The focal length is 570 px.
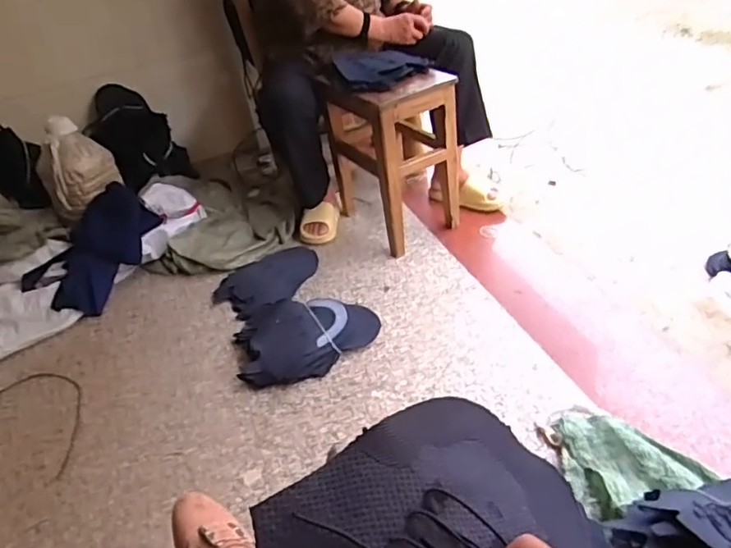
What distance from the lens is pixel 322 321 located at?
48.78 inches

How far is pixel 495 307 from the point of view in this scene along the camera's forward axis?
1.29 m

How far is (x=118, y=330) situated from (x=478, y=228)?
0.98 m

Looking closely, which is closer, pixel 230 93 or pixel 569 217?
pixel 569 217

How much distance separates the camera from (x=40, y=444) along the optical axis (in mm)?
1142

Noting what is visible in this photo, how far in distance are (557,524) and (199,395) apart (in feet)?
3.13

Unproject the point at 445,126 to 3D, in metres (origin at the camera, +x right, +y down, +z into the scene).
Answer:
(0.198, -0.365, 1.416)

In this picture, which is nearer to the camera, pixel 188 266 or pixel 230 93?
pixel 188 266

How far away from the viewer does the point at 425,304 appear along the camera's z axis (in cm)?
134.1

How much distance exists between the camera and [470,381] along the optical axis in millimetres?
1159

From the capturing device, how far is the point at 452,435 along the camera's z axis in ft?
1.31

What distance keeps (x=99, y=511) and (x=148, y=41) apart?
70.75 inches

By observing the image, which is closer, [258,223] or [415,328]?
[415,328]

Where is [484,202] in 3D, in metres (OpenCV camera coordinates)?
(0.336, -0.203, 1.617)

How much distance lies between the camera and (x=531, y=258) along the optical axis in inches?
57.25

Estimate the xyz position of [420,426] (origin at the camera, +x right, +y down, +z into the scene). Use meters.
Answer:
(0.038, 0.104, 0.387)

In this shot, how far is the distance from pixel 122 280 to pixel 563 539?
58.03 inches

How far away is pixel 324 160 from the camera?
1618 mm

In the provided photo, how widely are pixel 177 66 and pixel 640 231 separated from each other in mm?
1747

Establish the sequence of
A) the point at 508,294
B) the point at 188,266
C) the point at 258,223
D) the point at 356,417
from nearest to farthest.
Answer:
the point at 356,417 < the point at 508,294 < the point at 188,266 < the point at 258,223

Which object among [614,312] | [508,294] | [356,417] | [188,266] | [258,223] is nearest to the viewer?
[356,417]

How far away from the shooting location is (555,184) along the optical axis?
1.78 m

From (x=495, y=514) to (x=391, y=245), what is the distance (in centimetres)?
116.5
